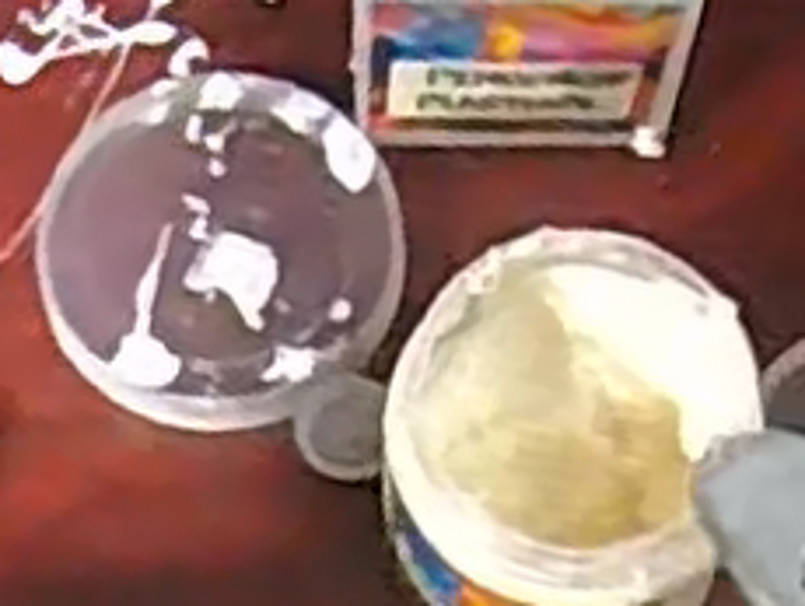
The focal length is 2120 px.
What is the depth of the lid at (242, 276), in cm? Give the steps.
Opposite edges: (31, 253), (407, 253)
Real size ~ 10.0 cm
Size in the image = 407 - 31 = 376 px
Distance from the camera = focal length * real size / size in the image = 2120 * 10.0 / 376 = 56.4 cm
